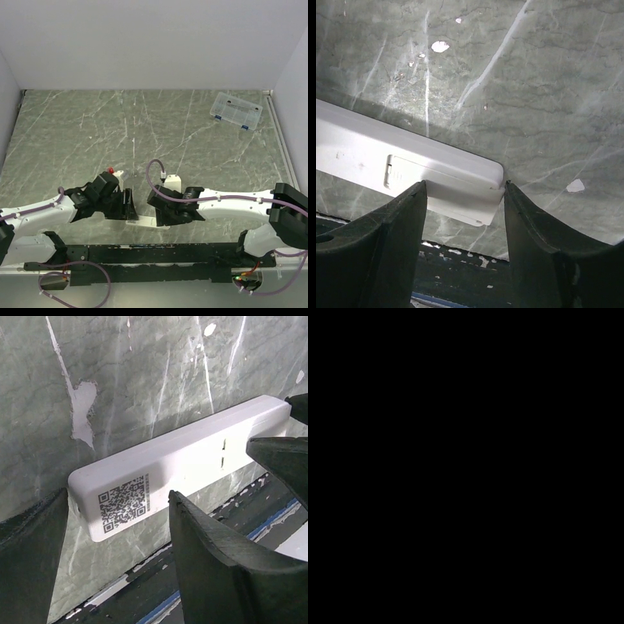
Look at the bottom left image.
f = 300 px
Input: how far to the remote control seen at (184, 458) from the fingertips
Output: 4.0 cm.
